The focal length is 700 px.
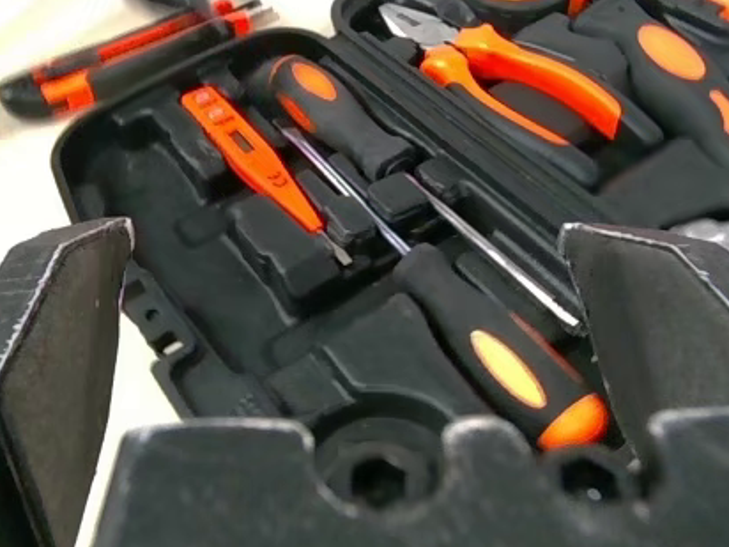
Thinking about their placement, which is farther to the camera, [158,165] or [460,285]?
[158,165]

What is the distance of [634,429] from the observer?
90 mm

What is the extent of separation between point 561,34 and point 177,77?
0.565 ft

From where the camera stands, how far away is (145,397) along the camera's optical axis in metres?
0.24

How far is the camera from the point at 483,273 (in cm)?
25.1

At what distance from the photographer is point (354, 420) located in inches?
8.63

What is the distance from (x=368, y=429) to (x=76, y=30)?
0.30 m

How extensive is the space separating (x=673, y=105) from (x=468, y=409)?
6.00 inches

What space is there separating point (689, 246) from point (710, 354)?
0.040ft

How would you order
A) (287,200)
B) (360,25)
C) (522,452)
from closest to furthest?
(522,452)
(287,200)
(360,25)

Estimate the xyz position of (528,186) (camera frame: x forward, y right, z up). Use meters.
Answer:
(0.256, 0.058, 0.031)

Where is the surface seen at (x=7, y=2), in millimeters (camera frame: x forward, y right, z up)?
(404, -219, 167)

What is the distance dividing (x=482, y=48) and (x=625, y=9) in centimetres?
6.9

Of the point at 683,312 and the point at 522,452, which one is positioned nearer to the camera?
the point at 522,452

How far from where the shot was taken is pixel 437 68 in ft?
0.99

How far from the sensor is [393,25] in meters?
0.33

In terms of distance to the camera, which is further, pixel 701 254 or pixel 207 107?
pixel 207 107

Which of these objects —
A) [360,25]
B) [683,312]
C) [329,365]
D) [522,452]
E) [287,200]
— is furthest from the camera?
[360,25]

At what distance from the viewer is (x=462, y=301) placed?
23.5 cm

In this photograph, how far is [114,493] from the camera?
0.05 m

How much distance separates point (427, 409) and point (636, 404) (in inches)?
5.05

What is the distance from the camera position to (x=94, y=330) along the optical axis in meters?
0.08

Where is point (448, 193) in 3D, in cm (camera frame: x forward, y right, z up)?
(26.6, 3.1, 3.0)
